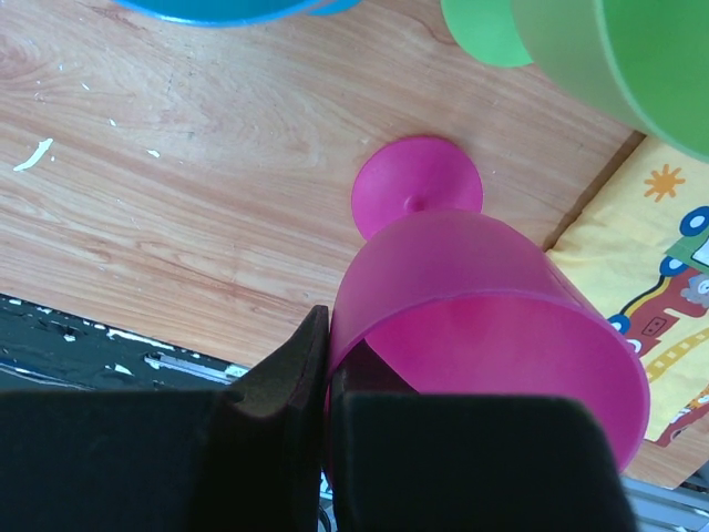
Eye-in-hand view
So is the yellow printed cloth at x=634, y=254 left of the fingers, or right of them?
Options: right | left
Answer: right
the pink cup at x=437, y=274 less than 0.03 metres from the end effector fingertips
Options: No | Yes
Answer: No
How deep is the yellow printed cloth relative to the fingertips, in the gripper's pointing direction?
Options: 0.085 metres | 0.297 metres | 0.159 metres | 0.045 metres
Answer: 0.085 metres
